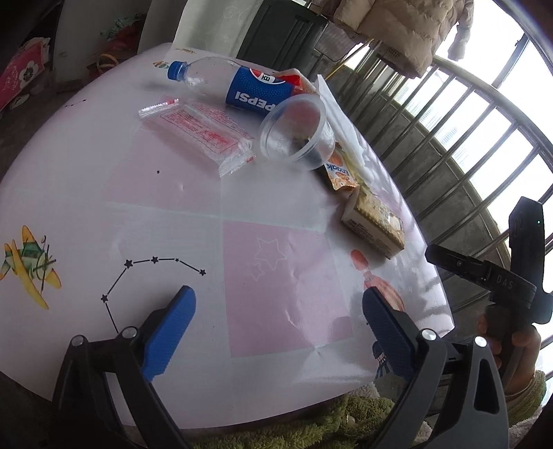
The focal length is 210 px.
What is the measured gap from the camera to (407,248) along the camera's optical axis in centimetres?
25.9

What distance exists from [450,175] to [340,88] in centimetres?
119.3

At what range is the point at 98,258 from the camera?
0.097 meters

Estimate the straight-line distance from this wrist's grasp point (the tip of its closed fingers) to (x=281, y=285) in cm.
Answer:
1.7

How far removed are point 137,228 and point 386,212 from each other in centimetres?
23.9

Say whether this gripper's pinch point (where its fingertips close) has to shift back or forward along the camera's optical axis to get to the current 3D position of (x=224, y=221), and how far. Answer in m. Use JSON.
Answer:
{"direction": "forward", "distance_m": 0.025}

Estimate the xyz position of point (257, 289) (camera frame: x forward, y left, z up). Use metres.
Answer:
(0.138, 0.013, -0.038)

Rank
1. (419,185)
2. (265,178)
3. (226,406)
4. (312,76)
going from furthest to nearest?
1. (312,76)
2. (419,185)
3. (265,178)
4. (226,406)

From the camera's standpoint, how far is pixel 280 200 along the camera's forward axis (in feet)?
0.638

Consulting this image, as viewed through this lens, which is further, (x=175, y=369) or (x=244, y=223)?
(x=244, y=223)

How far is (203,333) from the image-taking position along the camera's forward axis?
107 millimetres

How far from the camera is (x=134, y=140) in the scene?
0.156m

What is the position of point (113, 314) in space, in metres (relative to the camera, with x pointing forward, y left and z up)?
(0.087, 0.091, -0.046)

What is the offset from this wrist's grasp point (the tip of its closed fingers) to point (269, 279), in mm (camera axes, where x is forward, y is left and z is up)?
(15, 5, 2)

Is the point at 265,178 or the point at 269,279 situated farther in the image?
the point at 265,178

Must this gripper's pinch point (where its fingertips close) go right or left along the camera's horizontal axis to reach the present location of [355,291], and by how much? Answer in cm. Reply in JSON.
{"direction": "right", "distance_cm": 6.9}

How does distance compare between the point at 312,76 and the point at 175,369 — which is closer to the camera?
the point at 175,369

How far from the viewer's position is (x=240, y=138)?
0.686ft

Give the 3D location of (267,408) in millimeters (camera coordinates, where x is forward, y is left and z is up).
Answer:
(95, 5, -105)

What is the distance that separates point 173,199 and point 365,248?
7.46 inches

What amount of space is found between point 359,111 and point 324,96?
55.68 inches

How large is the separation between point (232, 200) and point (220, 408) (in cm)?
15.1

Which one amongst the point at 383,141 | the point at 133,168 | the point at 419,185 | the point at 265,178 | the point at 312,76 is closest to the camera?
the point at 133,168

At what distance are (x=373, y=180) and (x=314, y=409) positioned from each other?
319 mm

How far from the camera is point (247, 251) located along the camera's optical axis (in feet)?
0.495

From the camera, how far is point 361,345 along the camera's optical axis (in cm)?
14.6

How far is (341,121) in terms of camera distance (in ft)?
0.810
